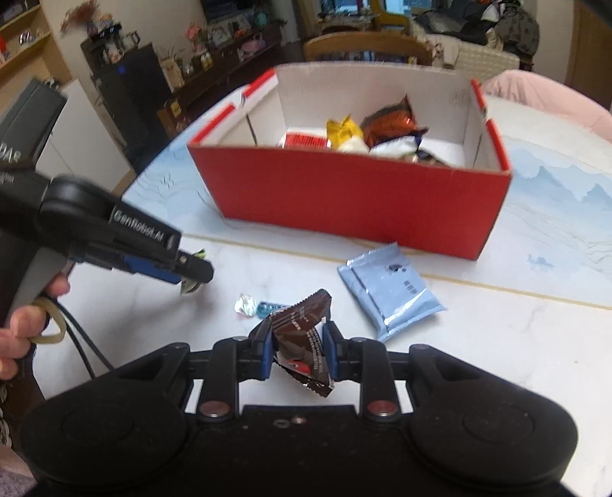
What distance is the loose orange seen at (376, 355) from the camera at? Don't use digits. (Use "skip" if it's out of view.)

skip

Depth-wise, the dark brown snack wrapper seen at (302, 340) or the surface at (304, 281): which comes first? (Use "skip" if it's out of view.)

the dark brown snack wrapper seen at (302, 340)

Measured from the camera, is the pale blue packet farther than the surface at (192, 79)? Return a boolean. (Use "skip" if it's out of view.)

false

Give the pixel coordinates of the red cardboard box. (Use "skip" if it's out of view.)

(344, 195)

